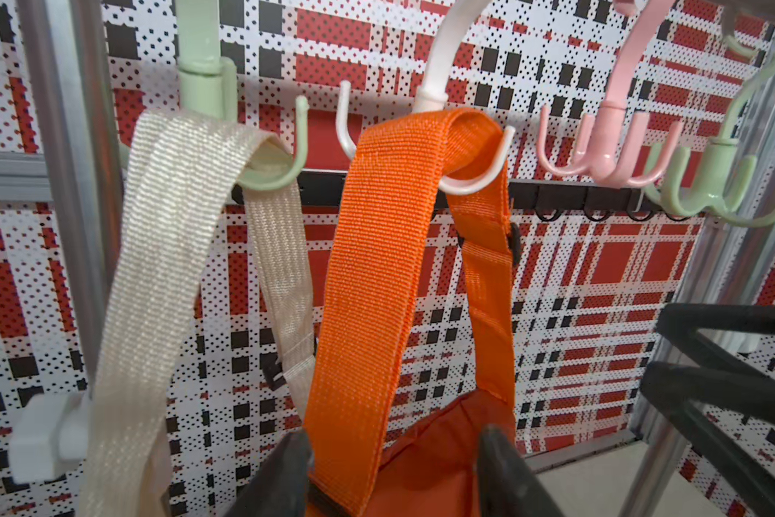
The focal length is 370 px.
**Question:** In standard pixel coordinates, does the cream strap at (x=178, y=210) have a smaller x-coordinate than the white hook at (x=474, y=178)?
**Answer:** Yes

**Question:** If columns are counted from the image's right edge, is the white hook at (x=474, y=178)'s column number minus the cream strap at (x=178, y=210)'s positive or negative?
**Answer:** Negative

